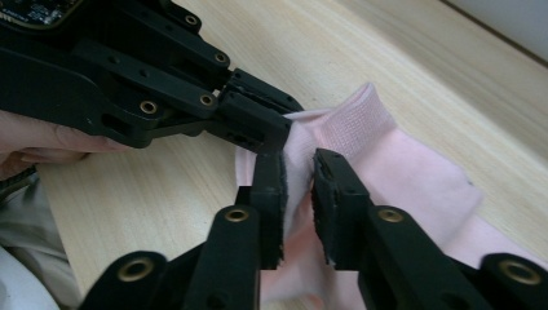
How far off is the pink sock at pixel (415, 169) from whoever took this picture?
Maybe 0.104m.
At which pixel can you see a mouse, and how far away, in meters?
I can't tell, because I don't see any mouse.
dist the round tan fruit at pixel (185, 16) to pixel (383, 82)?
I can't tell, because I don't see any round tan fruit.
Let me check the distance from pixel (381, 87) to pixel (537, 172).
approx 0.080m
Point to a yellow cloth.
I can't see the yellow cloth here.
